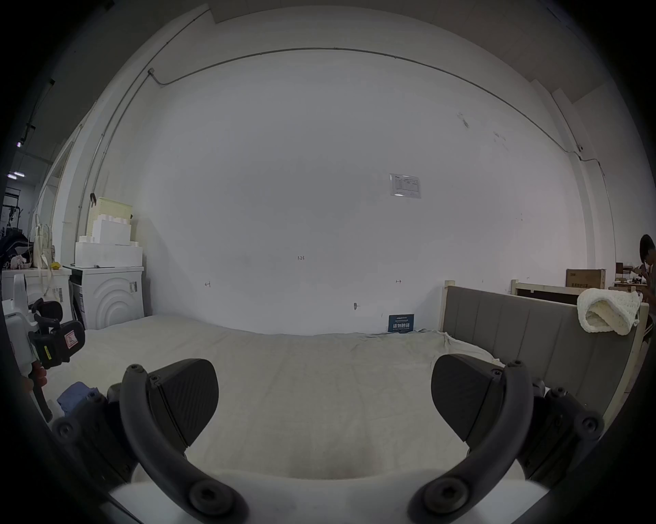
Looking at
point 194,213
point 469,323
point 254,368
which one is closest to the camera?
point 254,368

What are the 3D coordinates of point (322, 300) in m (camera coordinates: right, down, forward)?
(-0.038, 0.227, 1.162)

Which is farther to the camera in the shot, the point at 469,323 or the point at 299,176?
the point at 299,176

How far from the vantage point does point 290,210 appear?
1.167 metres

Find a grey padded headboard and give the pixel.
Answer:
(525,330)

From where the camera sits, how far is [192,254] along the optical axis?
3.780 ft

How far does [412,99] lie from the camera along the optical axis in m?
1.189

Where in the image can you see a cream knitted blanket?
[609, 316]

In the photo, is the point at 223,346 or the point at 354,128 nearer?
the point at 223,346

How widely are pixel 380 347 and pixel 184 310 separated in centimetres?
133.7

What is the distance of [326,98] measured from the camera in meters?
1.181

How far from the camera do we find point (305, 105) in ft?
3.860

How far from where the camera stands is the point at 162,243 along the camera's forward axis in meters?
1.148

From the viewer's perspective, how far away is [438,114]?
118.6cm

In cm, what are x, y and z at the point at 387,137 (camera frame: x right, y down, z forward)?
(42.7, -90.7, 118.1)

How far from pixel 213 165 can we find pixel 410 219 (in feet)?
4.752

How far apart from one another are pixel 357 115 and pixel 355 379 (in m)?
1.633

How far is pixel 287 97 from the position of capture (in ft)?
3.860

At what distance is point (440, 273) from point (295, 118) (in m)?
1.515
